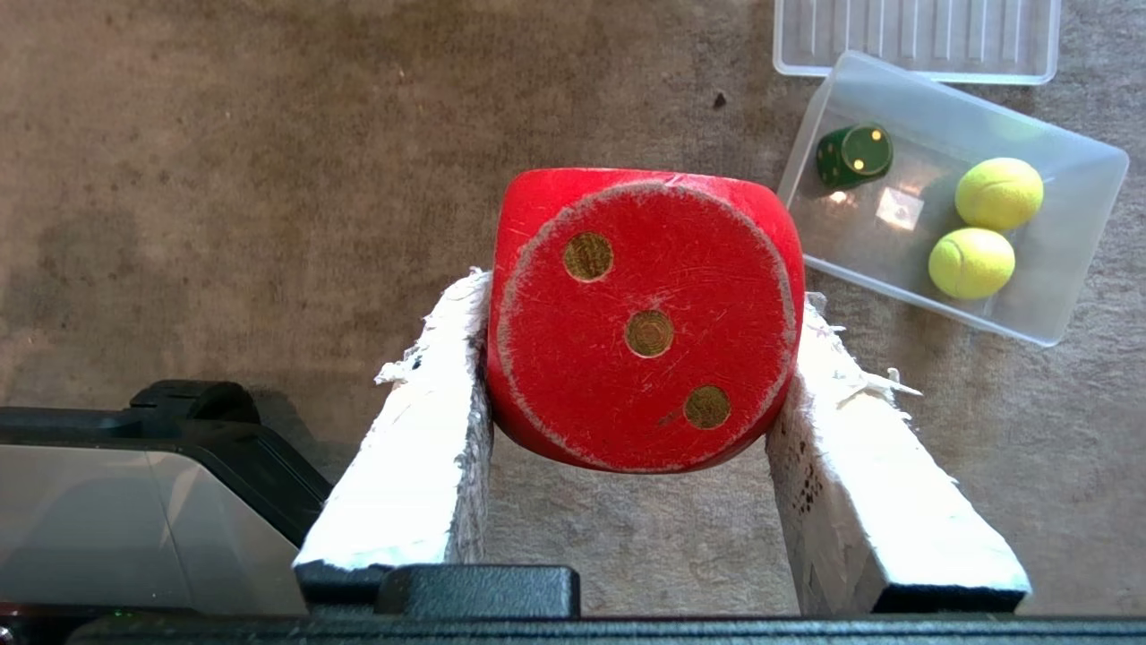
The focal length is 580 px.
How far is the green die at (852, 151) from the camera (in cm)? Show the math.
Actual span ≈ 5.0 cm
Edge pixels: (845, 128), (863, 183)
Span in pixels = √((863 - 845)² + (183 - 128)²) = 58 px
Depth = focal length × actual span / span in pixels = 580 × 5.0 / 58 = 50.0 cm
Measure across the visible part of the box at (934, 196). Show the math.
Actual span ≈ 27.0 cm
Edge pixels: (794, 144), (1092, 255)
Span in pixels = √((1092 - 794)² + (255 - 144)²) = 318 px
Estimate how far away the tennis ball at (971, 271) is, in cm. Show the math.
Actual span ≈ 6.4 cm
Edge pixels: (971, 227), (971, 298)
Span in pixels = 298 - 227 = 71 px
Depth = focal length × actual span / span in pixels = 580 × 6.4 / 71 = 52.3 cm
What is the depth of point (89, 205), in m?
0.559
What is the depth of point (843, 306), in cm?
56.1
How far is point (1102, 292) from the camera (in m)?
0.564
